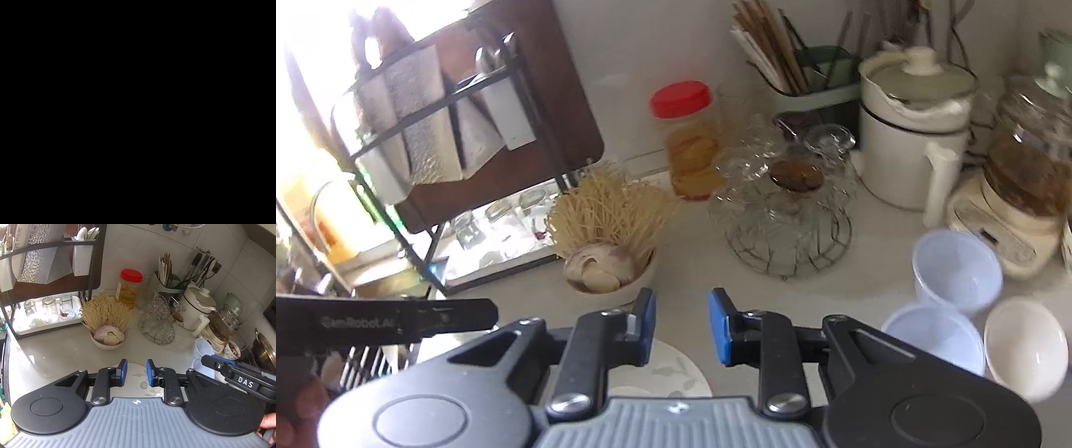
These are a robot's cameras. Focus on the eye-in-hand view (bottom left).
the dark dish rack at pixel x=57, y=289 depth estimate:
36.4 centimetres.
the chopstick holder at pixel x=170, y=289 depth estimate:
57.5 centimetres.
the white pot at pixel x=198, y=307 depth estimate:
53.6 centimetres.
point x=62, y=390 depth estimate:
6.1 centimetres.
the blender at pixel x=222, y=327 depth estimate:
55.3 centimetres.
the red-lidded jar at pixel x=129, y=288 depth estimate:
50.2 centimetres.
